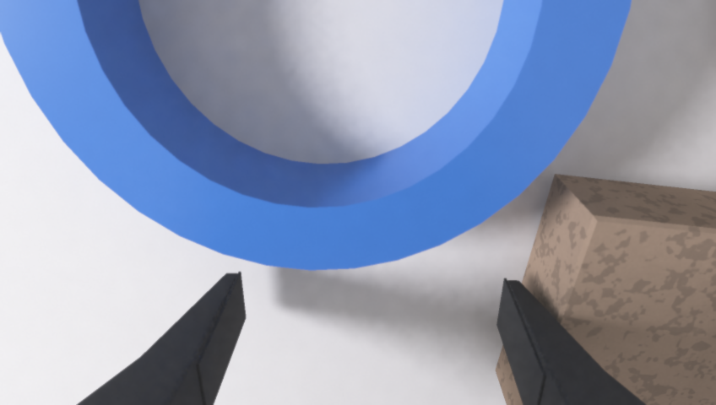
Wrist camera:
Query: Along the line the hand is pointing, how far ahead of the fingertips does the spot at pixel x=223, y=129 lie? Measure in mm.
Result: 7
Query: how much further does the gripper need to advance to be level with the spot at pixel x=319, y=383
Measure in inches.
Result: 0.3
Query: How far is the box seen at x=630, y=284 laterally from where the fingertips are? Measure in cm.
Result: 5.4 to the right
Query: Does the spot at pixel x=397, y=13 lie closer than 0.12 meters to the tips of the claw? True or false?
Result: true
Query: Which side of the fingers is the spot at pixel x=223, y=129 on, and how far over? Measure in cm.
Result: 3.5 to the left
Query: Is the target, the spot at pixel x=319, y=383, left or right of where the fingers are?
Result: left
